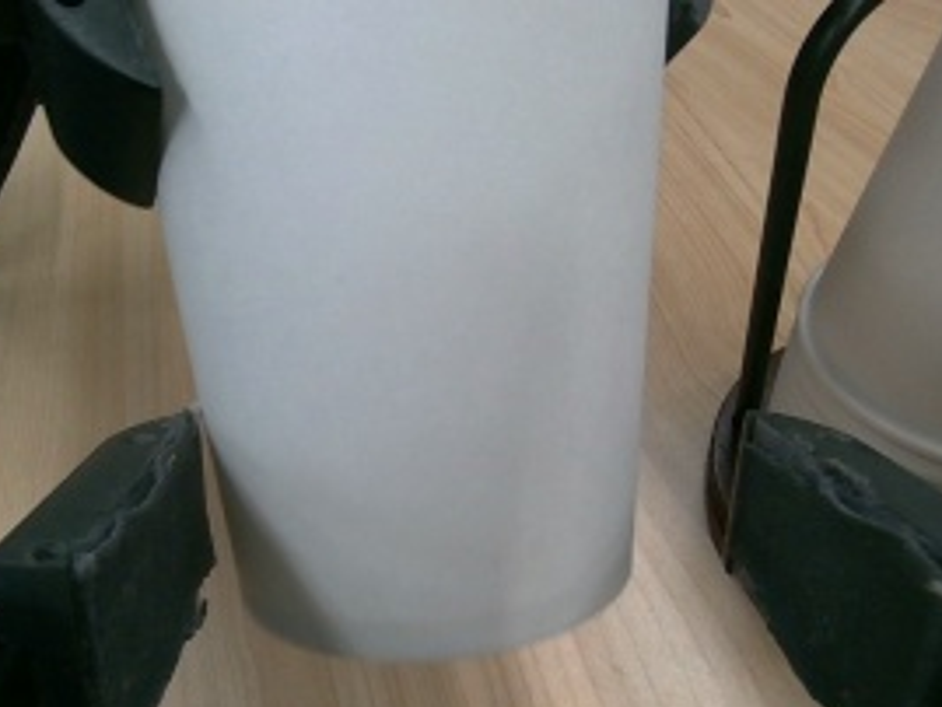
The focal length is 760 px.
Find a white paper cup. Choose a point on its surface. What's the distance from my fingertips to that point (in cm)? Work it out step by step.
Where the fingertips would meet: pixel (468, 463), depth ≈ 11.2 cm
White paper cup: pixel (411, 316), depth ≈ 8.8 cm
Ahead = object depth − fingertip depth = 8.8 − 11.2 = -2.4 cm
Right of the fingertips ≈ -0.8 cm
Down from the fingertips ≈ -1.8 cm
Distance = √(ahead² + right² + down²) = √((-2.4)² + (-0.8)² + (-1.8)²) = 3.1 cm
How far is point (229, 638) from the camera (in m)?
0.216
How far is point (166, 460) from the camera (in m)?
0.087
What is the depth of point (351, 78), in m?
0.078
